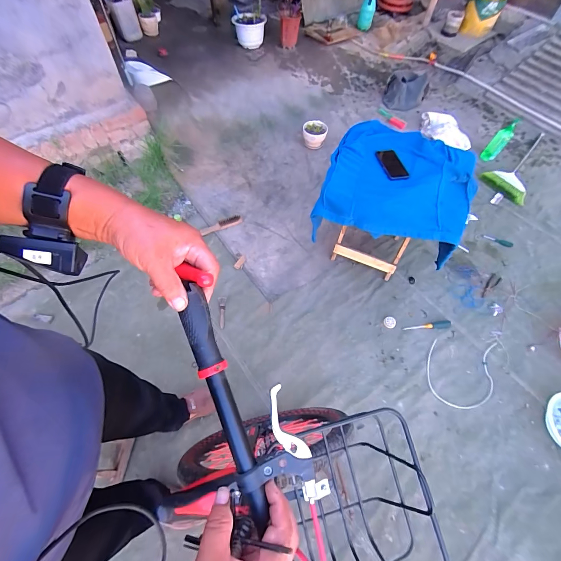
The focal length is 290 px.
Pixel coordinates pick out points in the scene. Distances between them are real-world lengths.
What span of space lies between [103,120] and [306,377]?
69.21 inches

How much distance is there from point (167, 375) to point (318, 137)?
1585mm

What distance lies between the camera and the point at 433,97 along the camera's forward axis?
190.4cm

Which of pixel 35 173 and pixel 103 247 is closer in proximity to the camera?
pixel 35 173

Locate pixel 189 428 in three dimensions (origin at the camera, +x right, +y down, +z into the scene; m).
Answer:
(-0.339, 0.552, 1.074)

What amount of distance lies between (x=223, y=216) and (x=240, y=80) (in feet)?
3.967

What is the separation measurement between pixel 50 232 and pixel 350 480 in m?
1.118

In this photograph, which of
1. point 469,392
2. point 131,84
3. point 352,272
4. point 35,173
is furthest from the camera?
point 131,84

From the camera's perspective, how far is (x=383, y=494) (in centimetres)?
94.5

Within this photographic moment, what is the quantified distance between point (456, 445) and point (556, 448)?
0.340 m

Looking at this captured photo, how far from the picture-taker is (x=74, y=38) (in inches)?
54.64

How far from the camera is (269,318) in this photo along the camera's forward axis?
132.8 centimetres

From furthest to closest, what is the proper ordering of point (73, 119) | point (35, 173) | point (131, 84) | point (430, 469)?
point (131, 84) > point (73, 119) > point (430, 469) > point (35, 173)

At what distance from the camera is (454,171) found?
1013mm

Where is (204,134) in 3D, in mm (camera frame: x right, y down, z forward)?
(-523, -1008, 1985)

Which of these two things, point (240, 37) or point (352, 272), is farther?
point (240, 37)

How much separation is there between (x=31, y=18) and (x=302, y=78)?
1539 millimetres

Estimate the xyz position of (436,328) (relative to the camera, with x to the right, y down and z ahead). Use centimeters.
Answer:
(68.1, 20.8, 125.7)

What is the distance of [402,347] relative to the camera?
48.41 inches

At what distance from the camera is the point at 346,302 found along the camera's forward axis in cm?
134.7

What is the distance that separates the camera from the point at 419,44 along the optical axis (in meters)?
2.051

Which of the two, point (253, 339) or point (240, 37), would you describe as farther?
point (240, 37)

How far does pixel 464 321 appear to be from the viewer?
1282 millimetres
